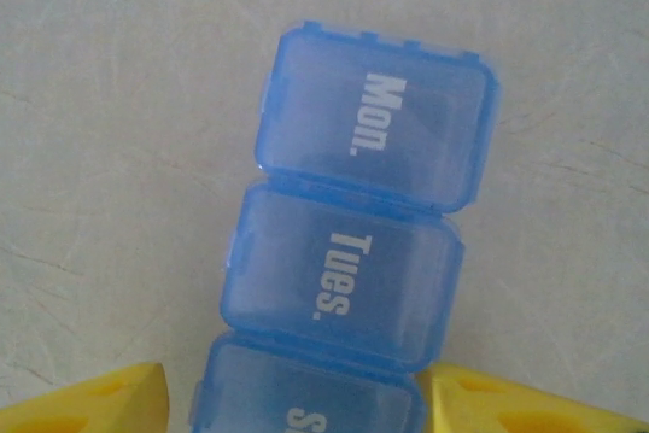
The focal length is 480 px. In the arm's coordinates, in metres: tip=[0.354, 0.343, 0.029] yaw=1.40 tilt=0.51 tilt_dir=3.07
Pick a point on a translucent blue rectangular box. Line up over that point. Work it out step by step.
Translucent blue rectangular box: at (350, 270)
Where the gripper would land: (287, 387)
Error right in the picture: about 0.011 m
Error up in the picture: about 0.024 m
Picture right, in the arm's axes = (cos(yaw), sin(yaw)) = (cos(1.40), sin(1.40)) = (0.170, 0.985)
Picture up, in the arm's axes = (-sin(yaw), cos(yaw)) = (-0.985, 0.170)
Move = error right * picture right + error up * picture up = 0.011 * (0.170, 0.985) + 0.024 * (-0.985, 0.170) = (-0.022, 0.015) m
Goal = tip + move = (0.354, 0.343) + (-0.022, 0.015) = (0.332, 0.358) m
Distance to move = sqrt((-0.022)^2 + 0.015^2) = 0.027 m
Lined up before moving (within 0.02 m)? 0.027 >= 0.02, so no
